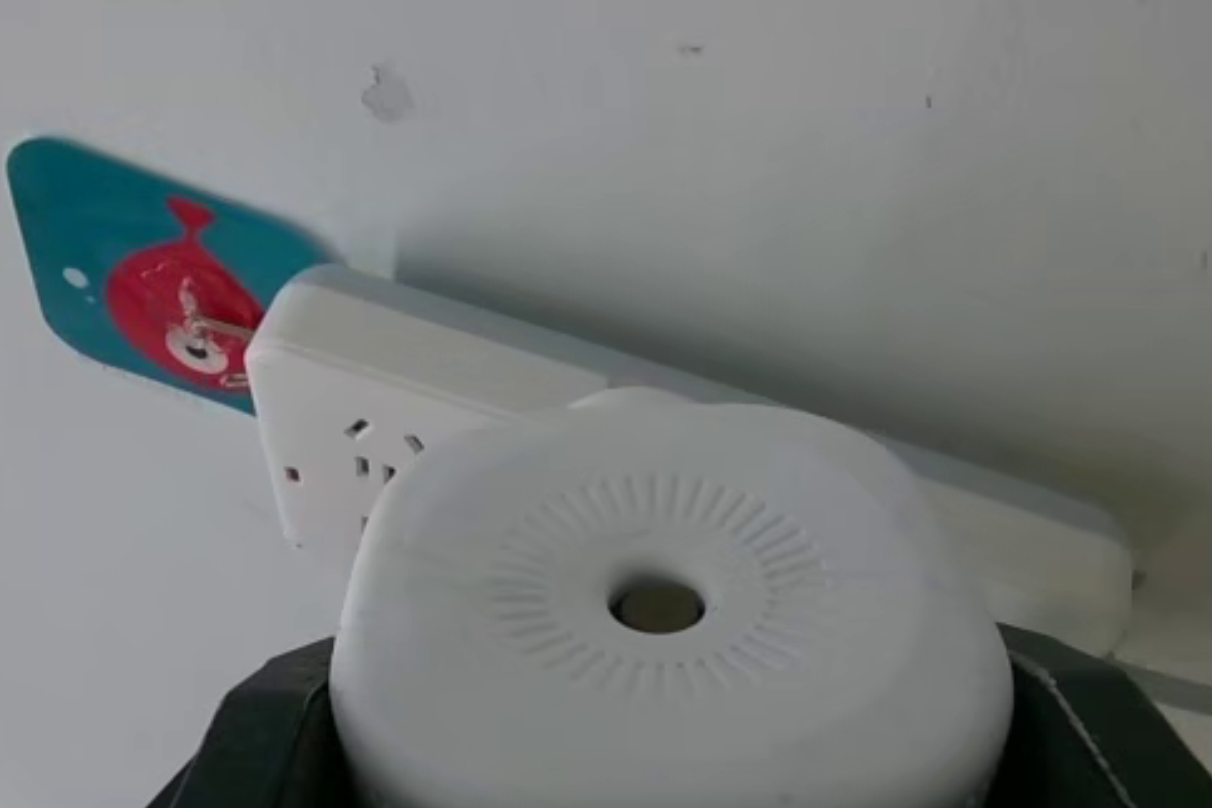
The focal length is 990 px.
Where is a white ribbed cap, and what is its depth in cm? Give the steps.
Pixel: (673, 676)
Endpoints: (345, 741), (999, 741)
Apparent size = 999 - 345 = 654 px
True size ≈ 5.0 cm
Distance = focal length · true size / apparent size = 990 · 5.0 / 654 = 7.6 cm
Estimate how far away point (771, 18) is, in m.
0.16
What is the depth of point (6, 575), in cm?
42.0
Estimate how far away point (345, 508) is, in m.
0.24
